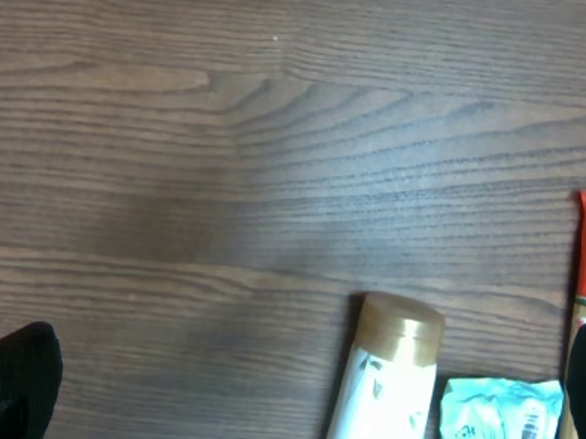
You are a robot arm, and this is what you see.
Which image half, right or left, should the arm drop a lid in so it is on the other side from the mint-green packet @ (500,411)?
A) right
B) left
B)
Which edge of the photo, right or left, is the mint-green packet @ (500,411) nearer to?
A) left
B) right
B)
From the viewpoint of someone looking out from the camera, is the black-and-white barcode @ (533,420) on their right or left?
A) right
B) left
A)
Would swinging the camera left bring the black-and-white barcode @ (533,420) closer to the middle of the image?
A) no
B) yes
A)
